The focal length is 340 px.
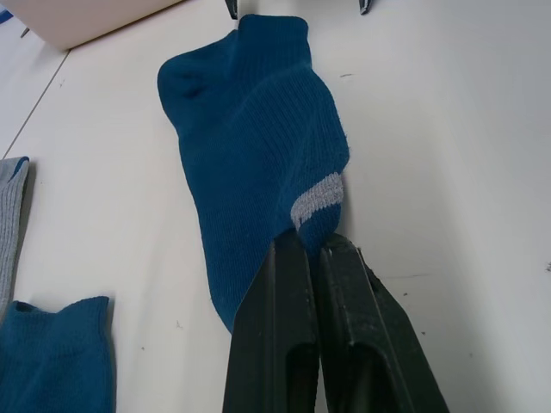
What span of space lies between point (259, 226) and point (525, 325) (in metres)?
0.084

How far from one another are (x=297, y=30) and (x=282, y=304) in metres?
0.153

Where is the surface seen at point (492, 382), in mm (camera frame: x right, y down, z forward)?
(61, 51, 94)

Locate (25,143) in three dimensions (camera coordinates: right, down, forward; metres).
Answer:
(-0.224, -0.052, 0.300)

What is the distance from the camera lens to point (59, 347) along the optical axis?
0.476 ft

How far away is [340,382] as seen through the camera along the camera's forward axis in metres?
0.061

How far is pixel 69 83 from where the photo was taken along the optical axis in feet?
1.091

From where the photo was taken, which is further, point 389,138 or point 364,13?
point 364,13

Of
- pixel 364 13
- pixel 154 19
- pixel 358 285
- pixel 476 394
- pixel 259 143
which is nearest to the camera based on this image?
pixel 358 285

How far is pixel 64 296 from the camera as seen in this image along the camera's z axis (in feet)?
0.610

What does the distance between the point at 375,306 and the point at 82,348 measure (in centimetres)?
13.6

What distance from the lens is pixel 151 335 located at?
148 mm

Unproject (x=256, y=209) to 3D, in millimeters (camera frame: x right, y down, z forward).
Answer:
(-7, 2, 116)

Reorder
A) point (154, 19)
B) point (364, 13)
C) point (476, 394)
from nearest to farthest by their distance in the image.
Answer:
point (476, 394)
point (364, 13)
point (154, 19)

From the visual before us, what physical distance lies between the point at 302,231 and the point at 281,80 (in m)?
0.078

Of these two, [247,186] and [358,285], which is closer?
[358,285]

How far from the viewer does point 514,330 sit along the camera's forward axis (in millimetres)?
98

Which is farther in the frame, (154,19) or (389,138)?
(154,19)

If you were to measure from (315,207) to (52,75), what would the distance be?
391 millimetres

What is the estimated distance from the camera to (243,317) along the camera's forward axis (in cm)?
6.4

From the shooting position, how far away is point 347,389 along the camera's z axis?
6.0cm

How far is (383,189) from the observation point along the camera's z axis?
13.3cm
